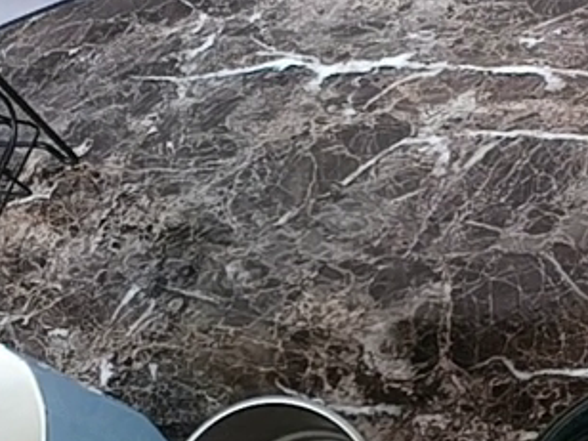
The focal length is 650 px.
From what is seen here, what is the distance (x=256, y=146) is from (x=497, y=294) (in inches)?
6.30

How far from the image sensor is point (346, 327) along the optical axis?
0.29m

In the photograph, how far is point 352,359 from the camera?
28.7cm

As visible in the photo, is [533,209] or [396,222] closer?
[533,209]

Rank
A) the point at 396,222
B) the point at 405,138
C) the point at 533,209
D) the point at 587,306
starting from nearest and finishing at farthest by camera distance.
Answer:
the point at 587,306
the point at 533,209
the point at 396,222
the point at 405,138

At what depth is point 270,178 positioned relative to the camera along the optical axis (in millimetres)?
352

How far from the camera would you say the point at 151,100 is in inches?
16.55

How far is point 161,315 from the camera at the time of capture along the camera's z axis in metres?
0.34

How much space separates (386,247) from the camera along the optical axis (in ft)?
1.01

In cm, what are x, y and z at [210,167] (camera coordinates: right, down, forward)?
(-4.7, -3.1, 37.3)

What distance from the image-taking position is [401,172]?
0.32 m

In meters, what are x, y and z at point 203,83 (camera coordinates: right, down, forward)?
(-0.057, -0.088, 0.409)

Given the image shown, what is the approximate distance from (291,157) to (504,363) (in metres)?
0.16

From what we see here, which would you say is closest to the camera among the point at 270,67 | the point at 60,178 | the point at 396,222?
the point at 396,222

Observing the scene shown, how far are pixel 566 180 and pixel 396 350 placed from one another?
11.3 cm

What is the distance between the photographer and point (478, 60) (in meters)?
0.34

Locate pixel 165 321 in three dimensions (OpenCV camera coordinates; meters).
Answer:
(-0.067, 0.052, 0.334)

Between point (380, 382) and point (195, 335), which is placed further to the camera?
point (195, 335)

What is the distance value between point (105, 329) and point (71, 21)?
0.29m

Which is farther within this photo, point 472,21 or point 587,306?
point 472,21

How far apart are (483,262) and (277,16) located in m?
0.22

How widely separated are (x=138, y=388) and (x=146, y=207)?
10.9cm

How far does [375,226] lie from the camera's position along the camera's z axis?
0.32 m
